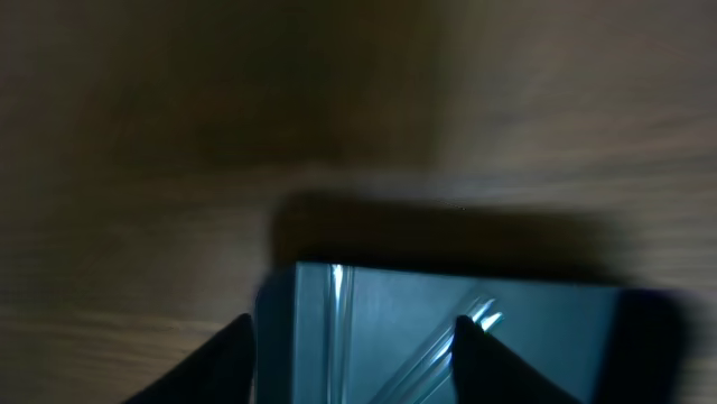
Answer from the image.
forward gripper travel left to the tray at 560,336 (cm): 8.3
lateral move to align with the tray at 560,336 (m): right 0.117
